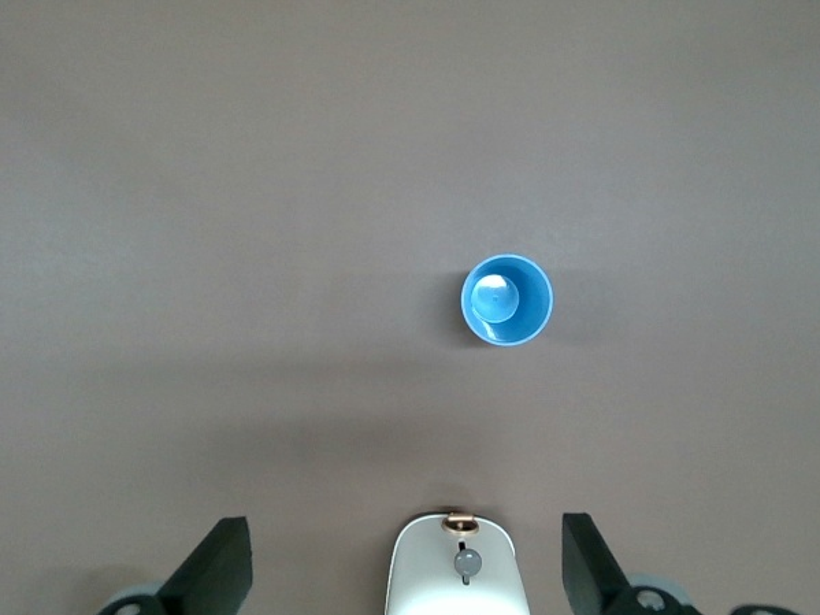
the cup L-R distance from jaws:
85 mm right.
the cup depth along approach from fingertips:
414 mm.
